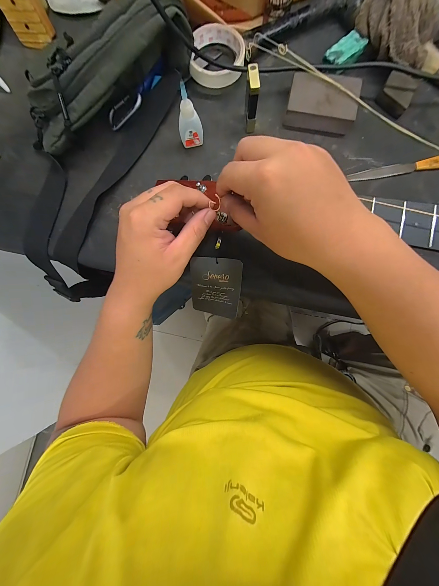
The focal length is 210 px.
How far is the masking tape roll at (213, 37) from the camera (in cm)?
33.0
